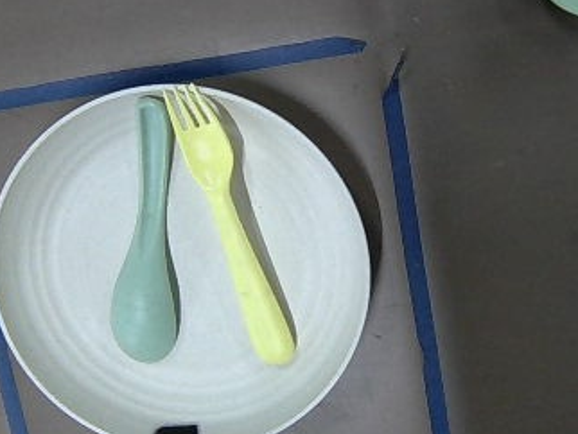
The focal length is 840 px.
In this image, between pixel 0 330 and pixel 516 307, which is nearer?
pixel 516 307

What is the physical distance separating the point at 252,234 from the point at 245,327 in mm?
53

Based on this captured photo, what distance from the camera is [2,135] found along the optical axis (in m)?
0.470

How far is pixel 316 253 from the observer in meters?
0.456

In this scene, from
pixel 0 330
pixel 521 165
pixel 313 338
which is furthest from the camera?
pixel 0 330

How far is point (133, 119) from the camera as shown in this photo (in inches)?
17.64

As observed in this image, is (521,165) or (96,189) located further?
(96,189)

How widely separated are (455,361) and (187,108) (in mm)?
201

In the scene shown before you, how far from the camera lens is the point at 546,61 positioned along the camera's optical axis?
41.9 cm

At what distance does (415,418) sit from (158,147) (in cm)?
20.8

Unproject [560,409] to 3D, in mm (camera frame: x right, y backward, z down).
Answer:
(153, -465, 109)

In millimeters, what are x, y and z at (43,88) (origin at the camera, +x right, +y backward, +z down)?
(-129, -460, -69)

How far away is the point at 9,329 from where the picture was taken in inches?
18.47

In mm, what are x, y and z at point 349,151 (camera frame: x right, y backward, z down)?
(32, -447, -35)

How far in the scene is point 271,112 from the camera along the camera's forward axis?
420 mm

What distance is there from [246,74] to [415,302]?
6.07 inches

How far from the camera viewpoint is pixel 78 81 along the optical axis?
457 millimetres

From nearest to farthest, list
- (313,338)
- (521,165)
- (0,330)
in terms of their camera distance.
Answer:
(521,165) < (313,338) < (0,330)

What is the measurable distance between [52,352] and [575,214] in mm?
296

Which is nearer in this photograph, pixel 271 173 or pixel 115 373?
pixel 271 173

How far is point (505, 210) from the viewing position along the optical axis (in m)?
0.442

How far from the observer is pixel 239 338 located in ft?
1.565

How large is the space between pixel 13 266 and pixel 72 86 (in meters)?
0.101
